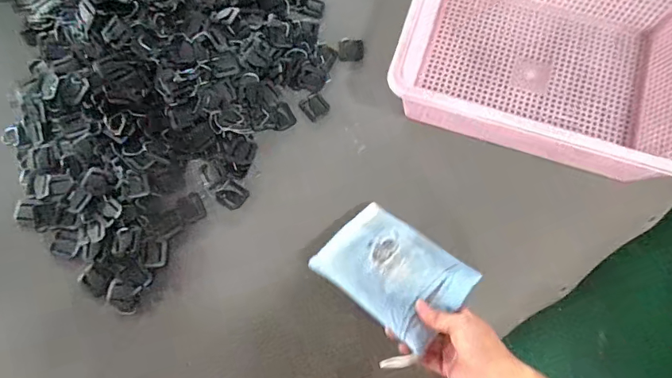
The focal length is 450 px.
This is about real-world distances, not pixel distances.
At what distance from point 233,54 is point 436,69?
29.9 cm

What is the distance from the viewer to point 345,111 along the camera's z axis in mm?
655

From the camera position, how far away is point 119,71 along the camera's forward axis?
2.113 ft

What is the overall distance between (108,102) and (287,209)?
0.982ft

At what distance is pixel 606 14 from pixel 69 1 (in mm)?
794

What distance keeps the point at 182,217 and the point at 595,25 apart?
65.6 cm

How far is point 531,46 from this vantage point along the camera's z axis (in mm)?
672

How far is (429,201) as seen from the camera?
59.5cm

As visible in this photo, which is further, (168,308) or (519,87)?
(519,87)

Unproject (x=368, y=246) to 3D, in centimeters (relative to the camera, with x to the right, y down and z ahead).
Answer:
(3.8, 6.8, 52.9)

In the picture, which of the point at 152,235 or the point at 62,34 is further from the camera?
the point at 62,34

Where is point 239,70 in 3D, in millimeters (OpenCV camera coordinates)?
(-140, -173, 654)

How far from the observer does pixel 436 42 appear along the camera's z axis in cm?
67.3

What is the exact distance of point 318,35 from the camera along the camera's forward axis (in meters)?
0.682

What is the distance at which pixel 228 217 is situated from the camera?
23.93 inches

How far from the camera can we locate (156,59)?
642 millimetres

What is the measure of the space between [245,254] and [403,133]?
27.4cm

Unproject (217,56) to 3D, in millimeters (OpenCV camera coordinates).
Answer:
(-172, -191, 652)

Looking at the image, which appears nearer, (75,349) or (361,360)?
(361,360)

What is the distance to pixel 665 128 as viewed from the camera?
581 mm

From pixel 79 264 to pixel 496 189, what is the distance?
0.760 m
